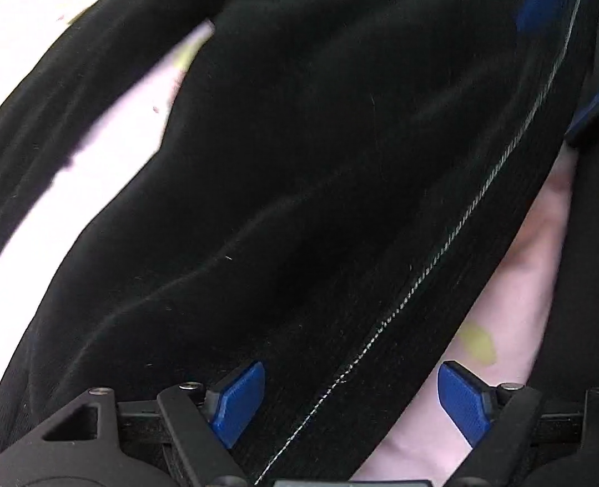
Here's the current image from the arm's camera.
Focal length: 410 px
The surface at x=199, y=448 and the surface at x=95, y=413 are 3 centimeters apart.
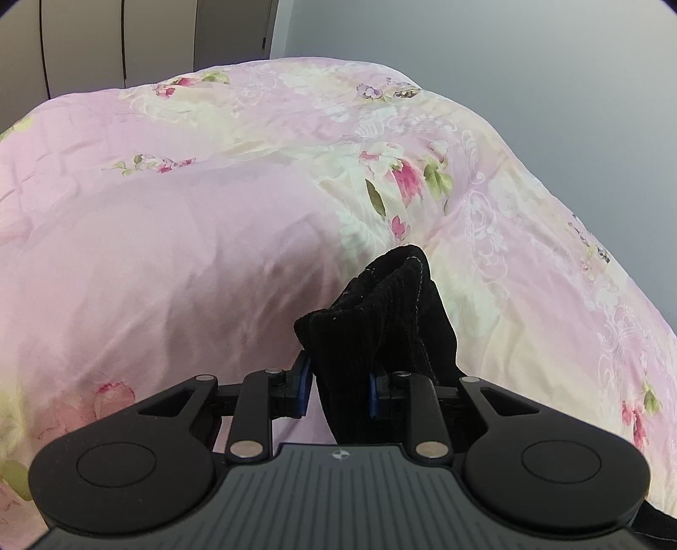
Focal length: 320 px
The surface at x=159, y=147 and the surface at x=117, y=140 are 7 centimeters apart.
